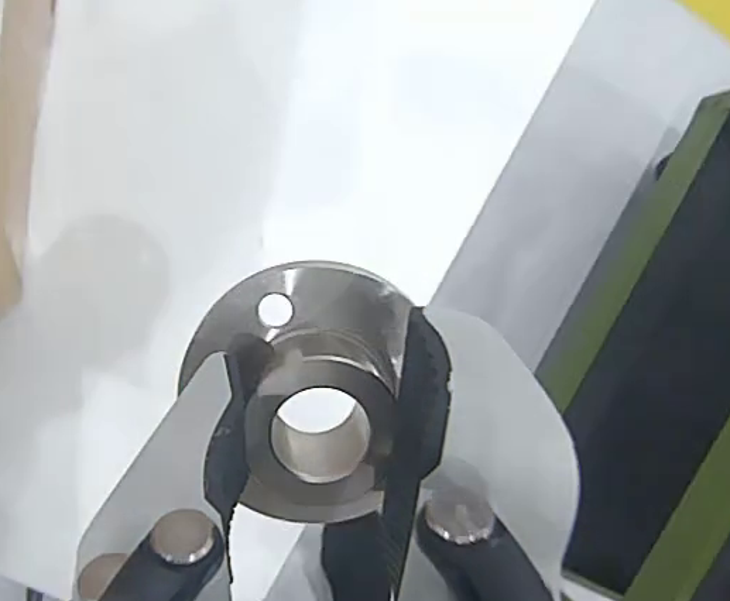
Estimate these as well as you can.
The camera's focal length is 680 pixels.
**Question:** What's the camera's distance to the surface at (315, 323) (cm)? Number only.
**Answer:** 13.8

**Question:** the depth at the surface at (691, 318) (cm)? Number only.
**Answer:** 92.3

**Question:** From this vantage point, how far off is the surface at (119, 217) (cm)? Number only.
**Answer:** 31.5

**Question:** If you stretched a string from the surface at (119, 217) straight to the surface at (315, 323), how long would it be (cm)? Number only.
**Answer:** 21.1

